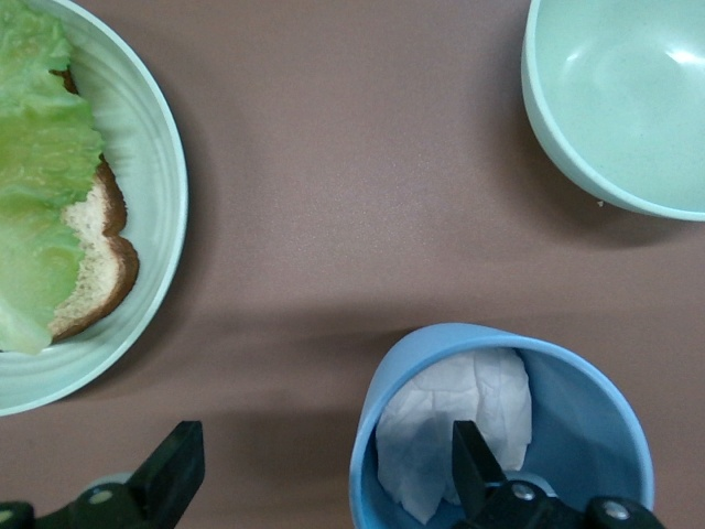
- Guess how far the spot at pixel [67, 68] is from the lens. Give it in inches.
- about 7.5 in
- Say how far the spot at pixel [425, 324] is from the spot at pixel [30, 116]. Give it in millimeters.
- about 200 mm
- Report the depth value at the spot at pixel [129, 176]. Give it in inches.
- about 8.3 in
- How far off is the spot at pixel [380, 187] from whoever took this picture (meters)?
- about 0.214 m
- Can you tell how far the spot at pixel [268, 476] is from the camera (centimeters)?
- about 21.5 cm
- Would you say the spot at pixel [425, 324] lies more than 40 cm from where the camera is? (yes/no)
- no
